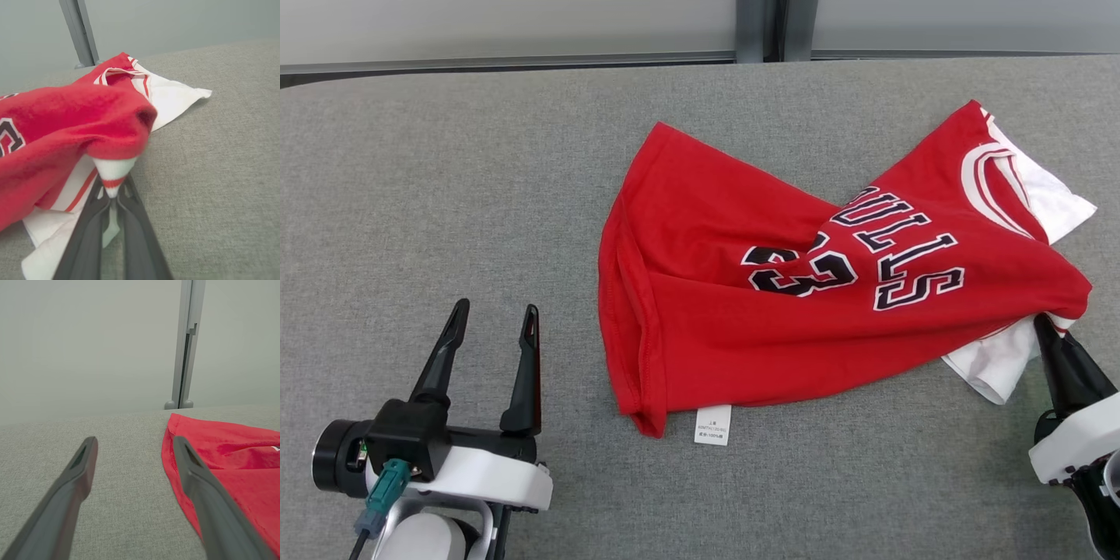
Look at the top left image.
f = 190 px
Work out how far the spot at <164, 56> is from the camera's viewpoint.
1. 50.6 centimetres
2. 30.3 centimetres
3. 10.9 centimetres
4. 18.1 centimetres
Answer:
2.
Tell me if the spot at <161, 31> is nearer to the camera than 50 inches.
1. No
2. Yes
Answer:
2.
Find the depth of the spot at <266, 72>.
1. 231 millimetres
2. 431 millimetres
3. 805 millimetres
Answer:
1.
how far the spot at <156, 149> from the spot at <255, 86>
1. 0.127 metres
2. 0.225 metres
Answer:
1.
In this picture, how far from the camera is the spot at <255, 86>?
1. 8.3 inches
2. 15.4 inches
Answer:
1.
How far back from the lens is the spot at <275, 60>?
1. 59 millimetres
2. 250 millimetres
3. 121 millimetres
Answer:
2.
